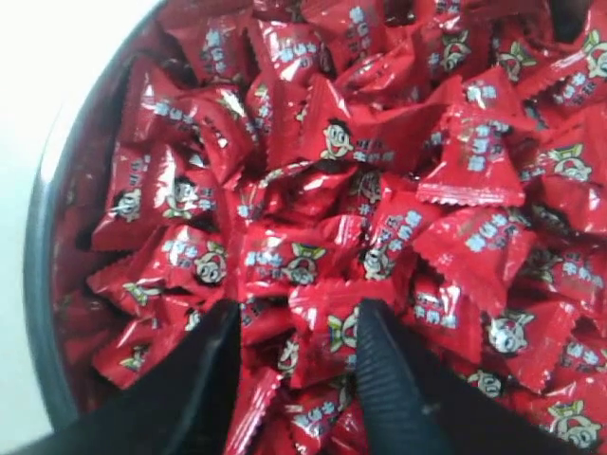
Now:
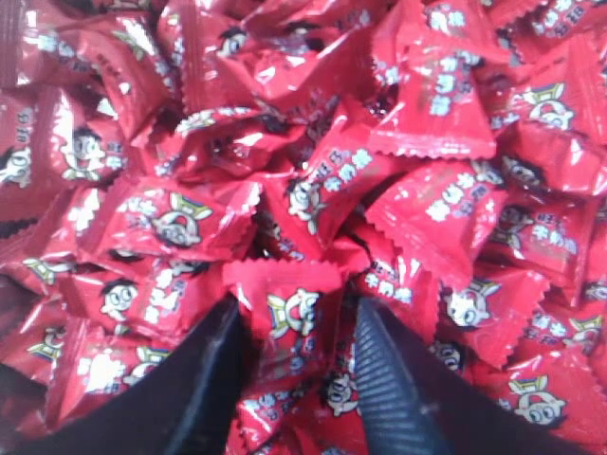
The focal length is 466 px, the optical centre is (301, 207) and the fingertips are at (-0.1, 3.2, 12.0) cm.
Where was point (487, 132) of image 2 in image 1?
[516, 184]
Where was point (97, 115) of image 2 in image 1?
[190, 166]
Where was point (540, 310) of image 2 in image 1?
[573, 339]
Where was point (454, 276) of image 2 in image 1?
[490, 301]
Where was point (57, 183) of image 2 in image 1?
[156, 220]
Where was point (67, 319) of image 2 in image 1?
[154, 337]
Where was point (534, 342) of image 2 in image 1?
[570, 370]
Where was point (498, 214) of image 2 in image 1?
[528, 251]
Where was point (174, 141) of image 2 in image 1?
[261, 184]
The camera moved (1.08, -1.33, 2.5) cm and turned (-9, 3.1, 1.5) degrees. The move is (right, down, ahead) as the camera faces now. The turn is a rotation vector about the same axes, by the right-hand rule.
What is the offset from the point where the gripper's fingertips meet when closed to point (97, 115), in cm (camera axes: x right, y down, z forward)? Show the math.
In image 1: (190, 166)
Lens distortion: small
Without the rotation = (190, 166) rotated by (9, -3.1, -1.5) degrees = (158, 93)
Shift in x = 158 - 97 = 61 px
Pixels from centre = 158 - 301 = -143 px
Depth = (focal length · move right - pixels from centre · move ahead) / shift = (466 · 1.08 - (-143) · 2.5) / 61 = (503.28 - (-357.5)) / 61 = 860.78 / 61 = 14.1 cm
Right of the camera = (x - centre x) · depth / focal length = (97 - 301) · 14.1 / 466 = -6.2 cm
Down from the camera = (y - centre y) · depth / focal length = (115 - 207) · 14.1 / 466 = -2.8 cm
From the fingertips = (right, down, depth) - fingertips = (-6.2, -2.8, 14.1) - (-0.1, 3.2, 12.0) = (-6.1, -6.0, 2.1) cm
Between the fingers? no
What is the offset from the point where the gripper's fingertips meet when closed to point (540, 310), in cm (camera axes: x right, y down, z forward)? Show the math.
In image 1: (573, 339)
Lens distortion: small
Without the rotation = (573, 339) rotated by (9, -3.1, -1.5) degrees = (535, 254)
Shift in y = 254 - 310 = -56 px
Pixels from centre = 254 - 207 = 47 px
Depth = (focal length · move down - pixels from centre · move ahead) / shift = (466 · (-1.33) - 47 · 2.5) / (-56) = (-619.78 - 117.5) / (-56) = -737.28 / (-56) = 13.2 cm
Right of the camera = (x - centre x) · depth / focal length = (540 - 301) · 13.2 / 466 = 6.8 cm
Down from the camera = (y - centre y) · depth / focal length = (310 - 207) · 13.2 / 466 = 2.9 cm
From the fingertips = (right, down, depth) - fingertips = (6.8, 2.9, 13.2) - (-0.1, 3.2, 12.0) = (6.9, -0.3, 1.2) cm
Between the fingers? no
